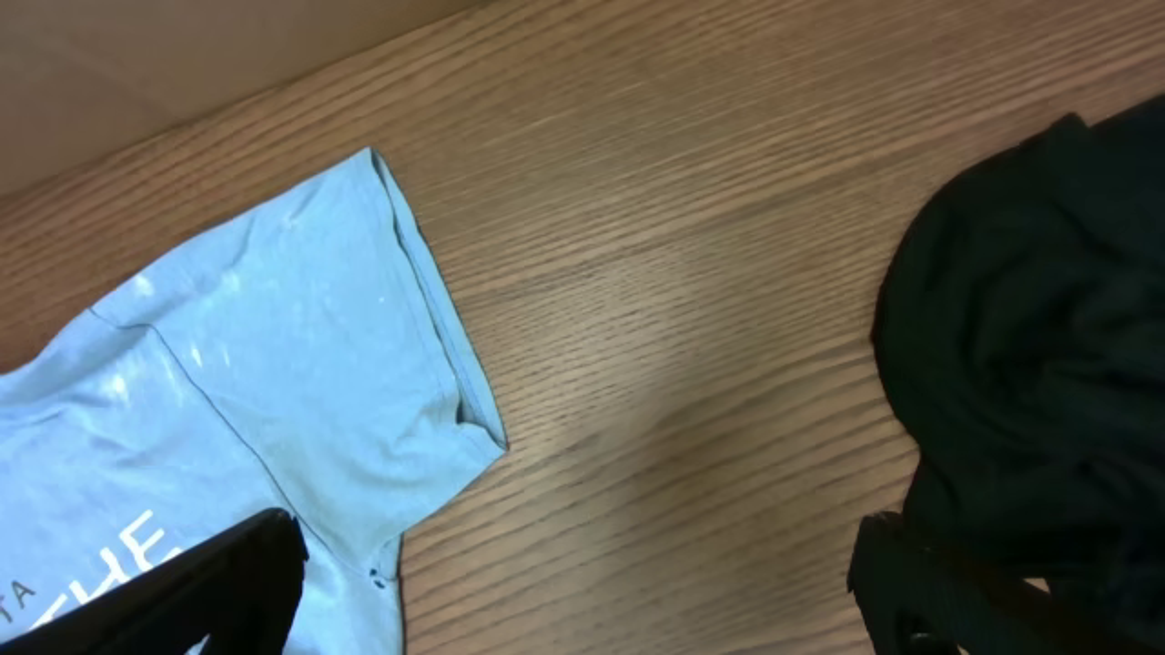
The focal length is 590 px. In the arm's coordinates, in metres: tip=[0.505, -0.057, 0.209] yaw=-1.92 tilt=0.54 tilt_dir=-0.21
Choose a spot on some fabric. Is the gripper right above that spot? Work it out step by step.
Fabric: pixel (261, 382)
Spot straight below the gripper: (613, 435)
Offset right in the image ≈ -0.197 m
Offset up in the image ≈ 0.025 m
Image right, in the arm's axes = (cos(yaw), sin(yaw)) = (cos(-1.92), sin(-1.92)) = (-0.342, -0.940)
Image up, in the arm's axes = (-sin(yaw), cos(yaw)) = (0.940, -0.342)
Move = offset right × image right + offset up × image up = -0.197 × (-0.342, -0.940) + 0.025 × (0.940, -0.342) = (0.091, 0.177) m
New position = tip + move = (0.505, -0.057) + (0.091, 0.177) = (0.596, 0.120) m
Distance to move = √(0.091² + 0.177²) = 0.199 m
Lined up (within 0.02 m)? 0.199 ≥ 0.02, so no
